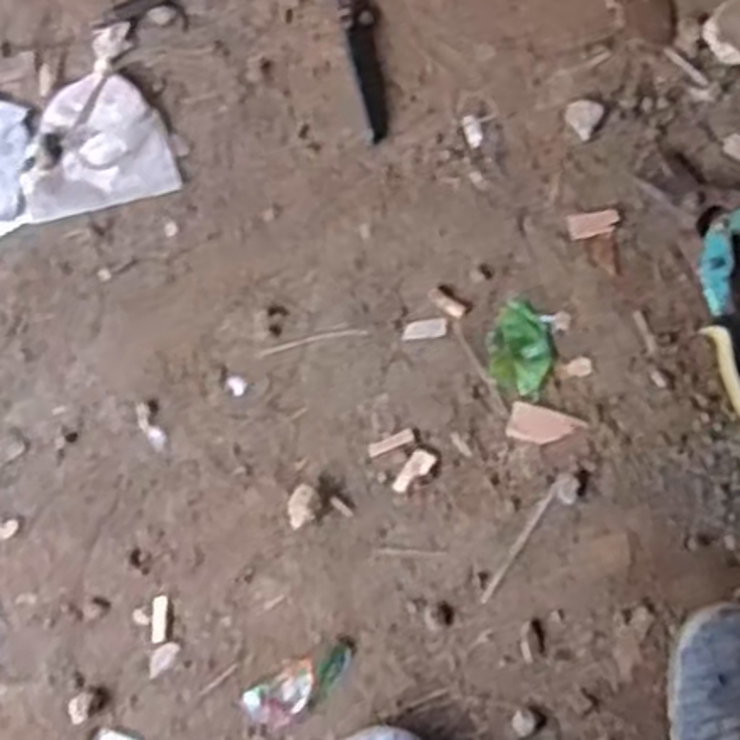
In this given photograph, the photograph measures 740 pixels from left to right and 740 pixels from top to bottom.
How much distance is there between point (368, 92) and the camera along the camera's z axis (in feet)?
2.966

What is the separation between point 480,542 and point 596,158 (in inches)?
12.39

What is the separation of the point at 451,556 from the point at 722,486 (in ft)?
0.670

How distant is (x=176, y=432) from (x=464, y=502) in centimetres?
22.5

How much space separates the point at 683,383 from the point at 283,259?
0.326 metres

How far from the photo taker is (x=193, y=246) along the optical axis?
0.906 m

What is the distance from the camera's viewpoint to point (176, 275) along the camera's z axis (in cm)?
90.4

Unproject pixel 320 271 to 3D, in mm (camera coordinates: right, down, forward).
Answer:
(-37, -78, 881)

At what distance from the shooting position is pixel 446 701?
0.798 m

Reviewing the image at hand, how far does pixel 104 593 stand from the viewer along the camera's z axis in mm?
859

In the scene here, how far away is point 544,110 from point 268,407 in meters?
0.325

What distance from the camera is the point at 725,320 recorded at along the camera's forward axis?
812 millimetres

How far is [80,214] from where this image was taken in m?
0.922

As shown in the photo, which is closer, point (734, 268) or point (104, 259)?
point (734, 268)

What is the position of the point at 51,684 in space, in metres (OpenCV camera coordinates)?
(-0.223, 0.221, 0.852)

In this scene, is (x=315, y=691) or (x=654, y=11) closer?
(x=315, y=691)

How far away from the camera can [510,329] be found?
2.782 feet

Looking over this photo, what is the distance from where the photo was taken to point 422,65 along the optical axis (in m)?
0.920

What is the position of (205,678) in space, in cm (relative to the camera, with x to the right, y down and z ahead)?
(-11.3, 21.6, 83.3)

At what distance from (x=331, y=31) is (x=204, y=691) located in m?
0.528
